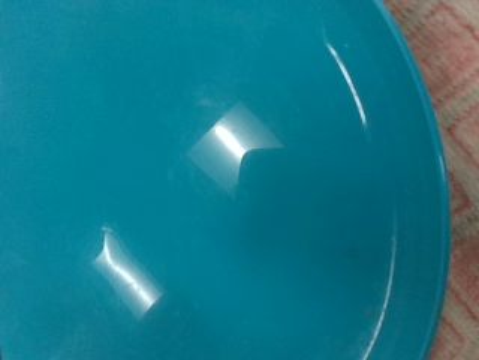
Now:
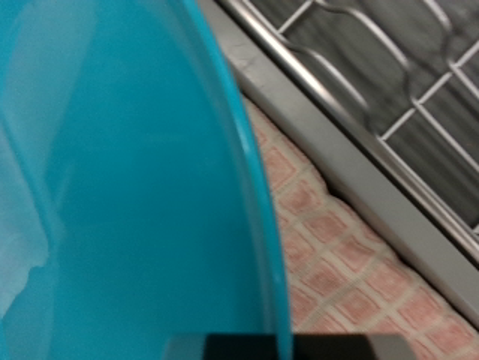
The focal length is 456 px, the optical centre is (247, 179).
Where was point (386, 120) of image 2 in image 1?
out of view
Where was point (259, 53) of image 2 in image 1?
out of view
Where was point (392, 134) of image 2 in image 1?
out of view
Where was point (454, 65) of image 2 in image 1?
out of view
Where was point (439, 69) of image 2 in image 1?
out of view
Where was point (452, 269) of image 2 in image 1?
out of view
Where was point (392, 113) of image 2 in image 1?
out of view
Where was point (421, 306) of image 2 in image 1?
out of view
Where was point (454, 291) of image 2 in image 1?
out of view
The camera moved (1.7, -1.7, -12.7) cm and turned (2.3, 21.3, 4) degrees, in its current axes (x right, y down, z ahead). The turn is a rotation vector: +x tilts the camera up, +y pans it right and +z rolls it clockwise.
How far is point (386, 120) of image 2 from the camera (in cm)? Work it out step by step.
In image 1: out of view, so can't triangulate
Depth by eye ≈ 29.6 cm
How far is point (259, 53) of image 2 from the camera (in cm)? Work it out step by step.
In image 1: out of view, so can't triangulate
Depth by eye ≈ 20.7 cm
